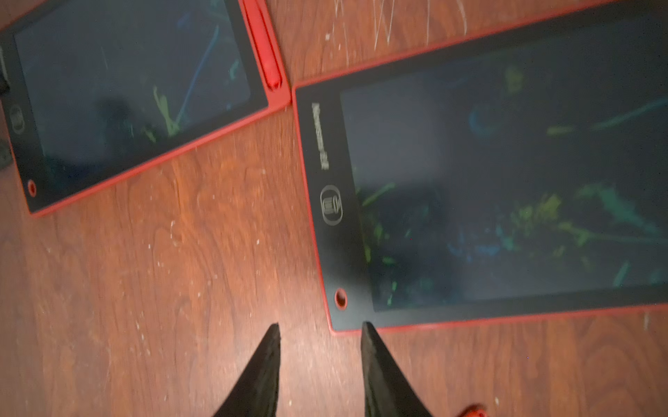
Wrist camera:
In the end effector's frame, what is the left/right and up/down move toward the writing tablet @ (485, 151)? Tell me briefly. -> I'd say 9 cm right and 6 cm up.
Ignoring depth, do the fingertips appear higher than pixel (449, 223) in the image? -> No.
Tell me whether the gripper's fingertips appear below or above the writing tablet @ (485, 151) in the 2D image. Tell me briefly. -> The gripper's fingertips appear below the writing tablet @ (485, 151) in the 2D image.
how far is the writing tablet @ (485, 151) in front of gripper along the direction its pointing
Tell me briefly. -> Looks like 6 cm.
